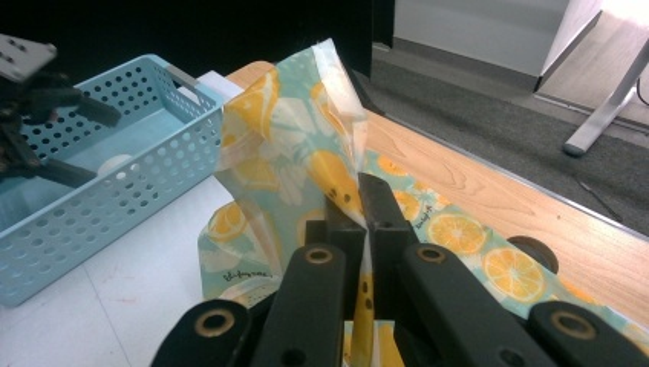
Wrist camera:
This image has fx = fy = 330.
<question>the depth at the lemon-print bag at (283, 144)? [centimetres]</question>
<answer>Depth: 10.5 cm.</answer>
<question>Distance of pixel (159, 193) from the lens? [centimetres]</question>
<answer>Its depth is about 36.6 cm.</answer>
<question>Along the viewing direction, how far away is pixel (381, 211)? [centimetres]</question>
<answer>8.5 cm from the camera.</answer>
<question>What's the range from the camera to pixel (208, 120)? [centimetres]</question>
<answer>36.0 cm or so.</answer>
